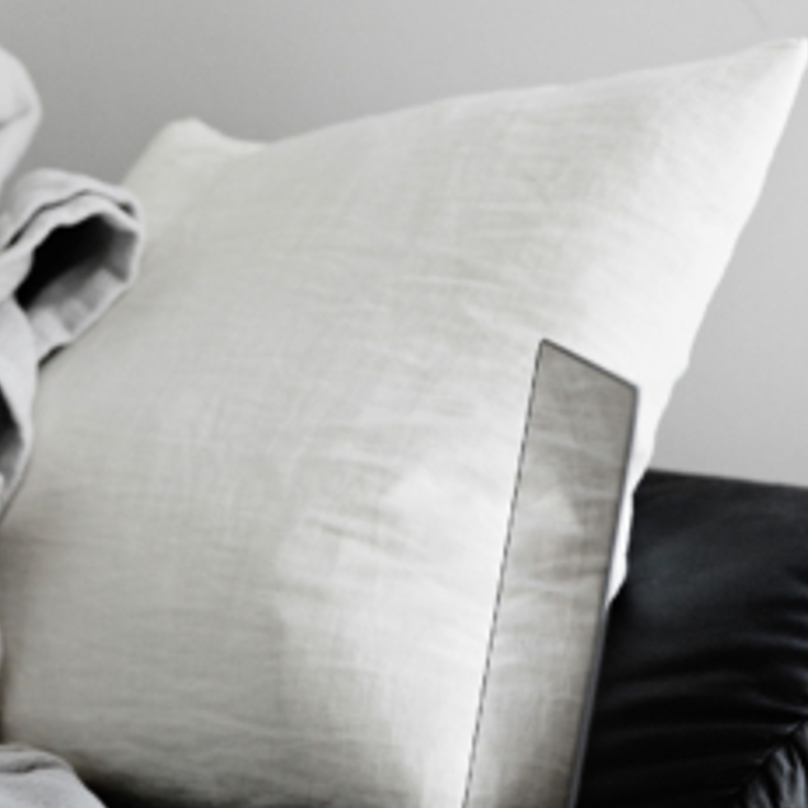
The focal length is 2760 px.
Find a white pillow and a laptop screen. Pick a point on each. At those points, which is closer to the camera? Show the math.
White pillow: pixel (348, 435), depth ≈ 116.6 cm
Laptop screen: pixel (547, 652), depth ≈ 97.5 cm
Comparison: 97.5 < 116.6
Closer: laptop screen
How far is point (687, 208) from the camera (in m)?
1.192
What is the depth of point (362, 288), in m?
1.222
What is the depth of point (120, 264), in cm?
136.9
